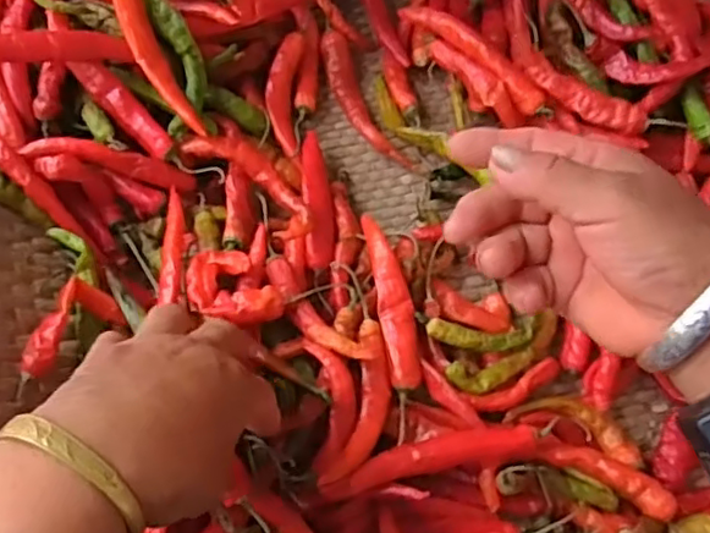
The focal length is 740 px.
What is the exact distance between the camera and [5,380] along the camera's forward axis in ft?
1.177

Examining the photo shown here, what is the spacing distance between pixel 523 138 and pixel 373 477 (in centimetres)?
17.6

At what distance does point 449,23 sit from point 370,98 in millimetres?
70

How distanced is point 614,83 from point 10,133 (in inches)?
14.26

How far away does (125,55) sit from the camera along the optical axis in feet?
1.425

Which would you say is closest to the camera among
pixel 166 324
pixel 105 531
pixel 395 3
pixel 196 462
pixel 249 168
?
pixel 105 531

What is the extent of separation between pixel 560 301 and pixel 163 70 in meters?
0.261

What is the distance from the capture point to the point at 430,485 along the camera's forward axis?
0.391 m

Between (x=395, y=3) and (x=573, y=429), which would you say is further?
(x=395, y=3)

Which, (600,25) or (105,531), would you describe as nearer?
(105,531)

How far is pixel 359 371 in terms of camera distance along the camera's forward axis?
0.392 m

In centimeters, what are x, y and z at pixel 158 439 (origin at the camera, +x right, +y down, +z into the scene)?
(-6.5, 5.7, 24.2)

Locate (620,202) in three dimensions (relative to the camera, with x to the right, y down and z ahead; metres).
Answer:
(0.095, -0.023, 0.268)

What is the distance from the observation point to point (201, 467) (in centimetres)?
26.0

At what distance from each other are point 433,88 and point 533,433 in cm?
24.3

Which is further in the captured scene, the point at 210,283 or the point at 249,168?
the point at 249,168

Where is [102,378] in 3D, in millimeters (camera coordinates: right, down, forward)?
(-93, 41, 268)

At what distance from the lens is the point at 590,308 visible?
0.301 m

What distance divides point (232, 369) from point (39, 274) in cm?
17.4

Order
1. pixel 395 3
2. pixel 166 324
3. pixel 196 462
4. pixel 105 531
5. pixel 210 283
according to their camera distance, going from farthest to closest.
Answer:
1. pixel 395 3
2. pixel 210 283
3. pixel 166 324
4. pixel 196 462
5. pixel 105 531

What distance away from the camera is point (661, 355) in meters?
0.274

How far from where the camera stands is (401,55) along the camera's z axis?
499 millimetres

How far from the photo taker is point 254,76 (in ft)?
1.612
